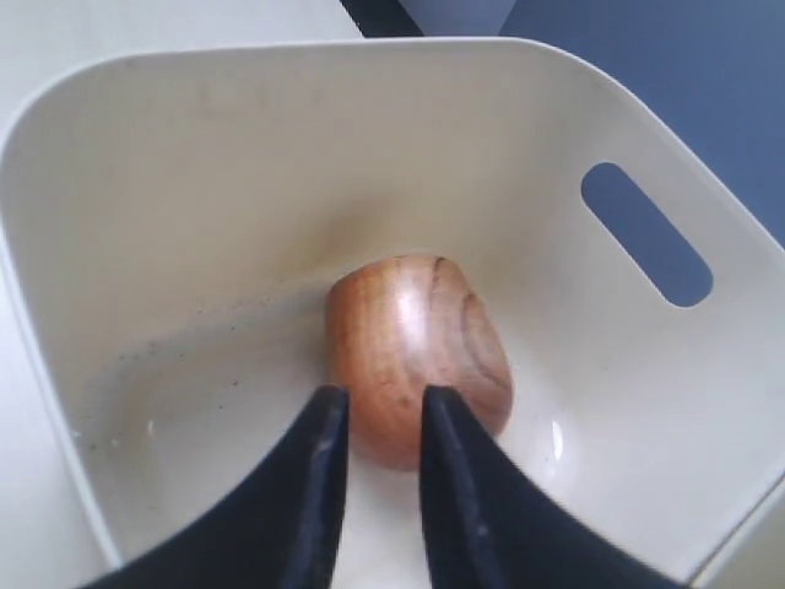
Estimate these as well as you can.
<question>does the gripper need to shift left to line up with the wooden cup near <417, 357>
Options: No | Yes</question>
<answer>No</answer>
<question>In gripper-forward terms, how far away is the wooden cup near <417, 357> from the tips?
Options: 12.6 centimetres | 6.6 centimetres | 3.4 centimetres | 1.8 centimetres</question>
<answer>12.6 centimetres</answer>
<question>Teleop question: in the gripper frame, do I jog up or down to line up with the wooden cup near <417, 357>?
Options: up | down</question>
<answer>down</answer>
